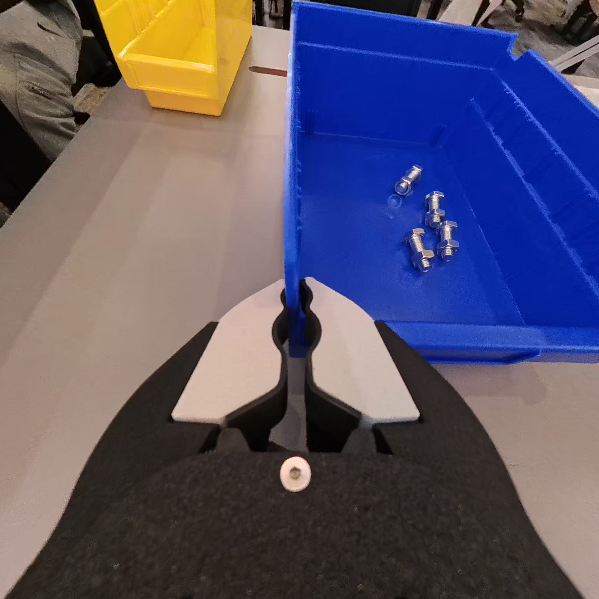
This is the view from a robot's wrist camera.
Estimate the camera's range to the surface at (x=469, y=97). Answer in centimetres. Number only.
27.0
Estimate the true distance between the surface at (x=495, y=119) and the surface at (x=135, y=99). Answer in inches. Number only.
15.6
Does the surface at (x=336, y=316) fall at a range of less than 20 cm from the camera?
Yes
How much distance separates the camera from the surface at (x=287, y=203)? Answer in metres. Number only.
0.116
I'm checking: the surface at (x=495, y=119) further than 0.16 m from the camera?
Yes
